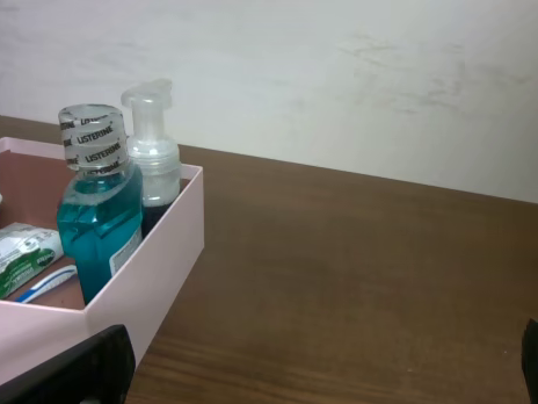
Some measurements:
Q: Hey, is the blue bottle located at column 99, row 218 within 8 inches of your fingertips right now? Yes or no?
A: yes
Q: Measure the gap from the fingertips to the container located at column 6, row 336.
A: 8.3 inches
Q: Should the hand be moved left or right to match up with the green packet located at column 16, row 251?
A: left
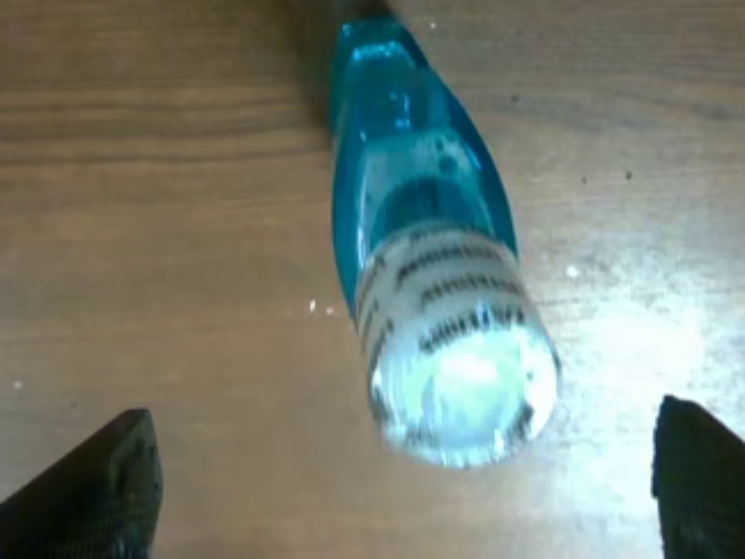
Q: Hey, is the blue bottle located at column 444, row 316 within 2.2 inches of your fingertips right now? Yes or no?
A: yes
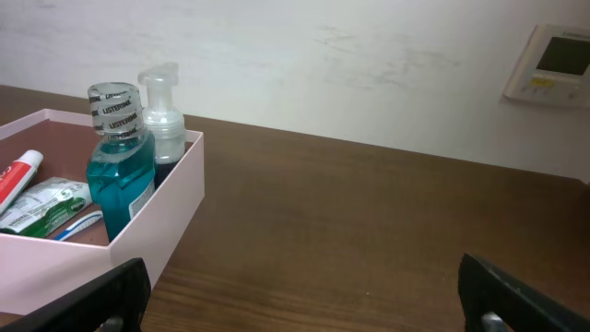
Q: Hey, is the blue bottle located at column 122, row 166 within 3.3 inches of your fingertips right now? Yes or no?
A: no
